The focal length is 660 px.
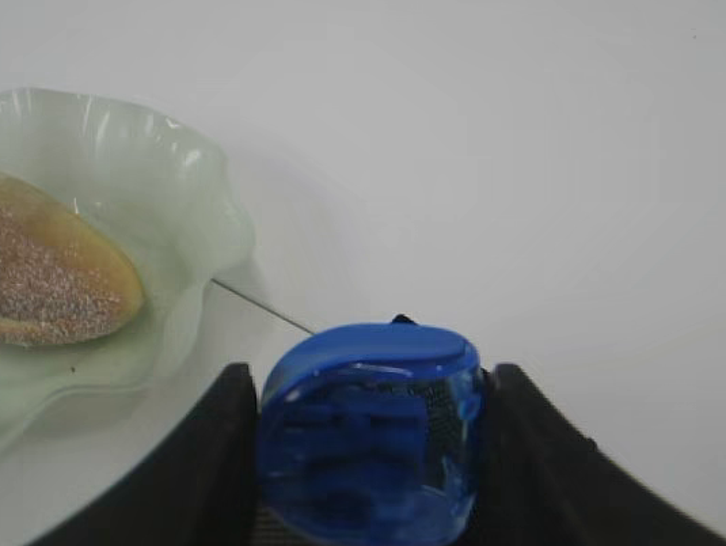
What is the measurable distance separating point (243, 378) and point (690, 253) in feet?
1.212

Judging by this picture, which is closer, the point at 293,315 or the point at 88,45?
the point at 293,315

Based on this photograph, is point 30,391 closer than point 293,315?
Yes

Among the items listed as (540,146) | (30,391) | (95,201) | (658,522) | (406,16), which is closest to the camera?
(658,522)

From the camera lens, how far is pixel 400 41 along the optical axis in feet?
1.814

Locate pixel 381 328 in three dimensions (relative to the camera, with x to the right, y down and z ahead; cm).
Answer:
(0.3, 1.0, 11.8)

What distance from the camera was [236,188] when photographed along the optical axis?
1.366ft

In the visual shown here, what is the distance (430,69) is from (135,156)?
0.256 meters

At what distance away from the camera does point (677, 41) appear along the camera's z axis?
586 mm

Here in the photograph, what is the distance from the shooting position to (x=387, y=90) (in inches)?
19.75

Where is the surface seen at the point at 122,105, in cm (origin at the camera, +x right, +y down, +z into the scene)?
(-13.6, -9.5, 37.8)

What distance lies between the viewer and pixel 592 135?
48.2 cm

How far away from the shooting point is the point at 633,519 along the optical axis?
7.2cm

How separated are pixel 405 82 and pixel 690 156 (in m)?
0.215

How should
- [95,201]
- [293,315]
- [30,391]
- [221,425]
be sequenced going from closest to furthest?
[221,425], [30,391], [293,315], [95,201]

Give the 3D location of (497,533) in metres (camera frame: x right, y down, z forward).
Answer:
(0.020, 0.039, 0.103)

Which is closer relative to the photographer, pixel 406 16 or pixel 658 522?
pixel 658 522

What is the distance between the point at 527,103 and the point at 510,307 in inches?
8.07

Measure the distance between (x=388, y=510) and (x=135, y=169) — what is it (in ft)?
1.013

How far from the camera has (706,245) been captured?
413mm

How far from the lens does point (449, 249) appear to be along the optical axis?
394 mm

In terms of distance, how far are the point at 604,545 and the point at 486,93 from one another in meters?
0.477

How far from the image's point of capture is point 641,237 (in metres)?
0.414
